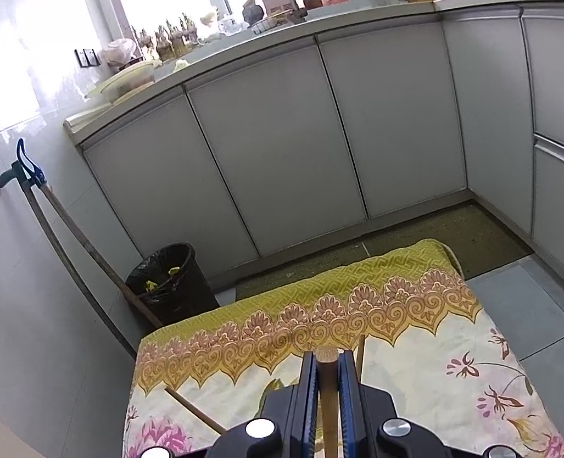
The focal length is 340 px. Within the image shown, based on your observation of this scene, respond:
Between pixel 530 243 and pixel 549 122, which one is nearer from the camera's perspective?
pixel 549 122

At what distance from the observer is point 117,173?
1.02 metres

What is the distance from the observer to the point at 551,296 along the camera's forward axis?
27.18 inches

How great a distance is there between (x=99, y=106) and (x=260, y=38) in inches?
27.25

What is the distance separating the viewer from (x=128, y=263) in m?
1.06

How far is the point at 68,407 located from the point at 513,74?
128.1 cm

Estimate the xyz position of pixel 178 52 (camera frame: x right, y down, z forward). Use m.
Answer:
(-0.499, -0.829, 1.374)

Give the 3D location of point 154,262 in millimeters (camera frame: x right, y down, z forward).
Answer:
(-430, 100, 1075)

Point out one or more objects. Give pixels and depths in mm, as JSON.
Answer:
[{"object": "wooden chopstick", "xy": [329, 428], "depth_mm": 122}]

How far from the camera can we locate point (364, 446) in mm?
63

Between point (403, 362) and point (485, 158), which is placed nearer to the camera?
point (403, 362)

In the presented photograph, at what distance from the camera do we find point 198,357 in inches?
21.26

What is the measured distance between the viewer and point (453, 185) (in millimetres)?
1133

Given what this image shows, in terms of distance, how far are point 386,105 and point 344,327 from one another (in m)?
0.77

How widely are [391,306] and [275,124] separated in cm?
69.8

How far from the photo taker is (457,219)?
1.13m

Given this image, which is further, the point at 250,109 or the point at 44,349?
the point at 250,109

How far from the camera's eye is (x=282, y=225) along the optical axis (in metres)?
1.16
